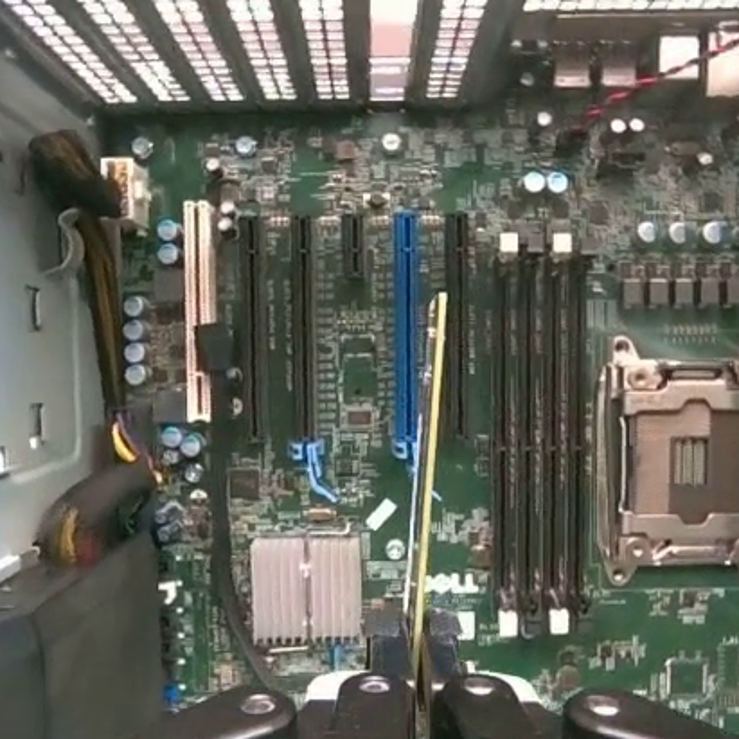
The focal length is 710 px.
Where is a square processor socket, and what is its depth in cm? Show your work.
Location: (687, 446)
Edge pixels: (688, 361), (690, 564)
Apparent size = sqrt((690 - 688)**2 + (564 - 361)**2) = 203 px
Real size ~ 8.3 cm
Distance = focal length * real size / apparent size = 710 * 8.3 / 203 = 29.0 cm
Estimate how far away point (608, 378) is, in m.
0.276
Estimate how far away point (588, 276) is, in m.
0.287
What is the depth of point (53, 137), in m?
0.219
